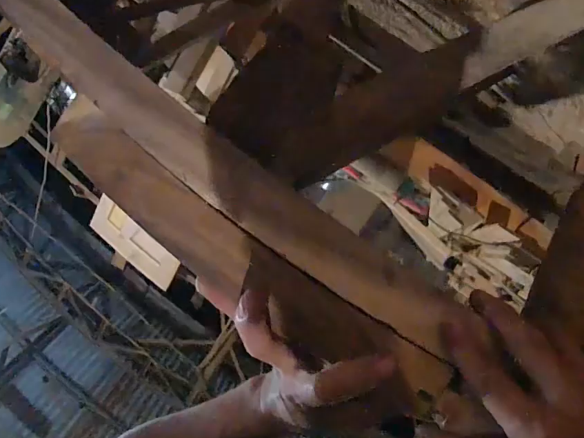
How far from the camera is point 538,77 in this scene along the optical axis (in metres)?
1.098

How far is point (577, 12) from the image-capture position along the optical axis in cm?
41.0

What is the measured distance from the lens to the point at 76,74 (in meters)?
0.240

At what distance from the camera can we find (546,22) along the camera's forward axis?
16.23 inches

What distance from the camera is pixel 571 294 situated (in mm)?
394

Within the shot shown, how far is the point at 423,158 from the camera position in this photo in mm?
1549

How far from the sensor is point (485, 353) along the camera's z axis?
0.678 feet

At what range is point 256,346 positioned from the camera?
22.4 cm

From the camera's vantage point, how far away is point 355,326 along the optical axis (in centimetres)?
22.6
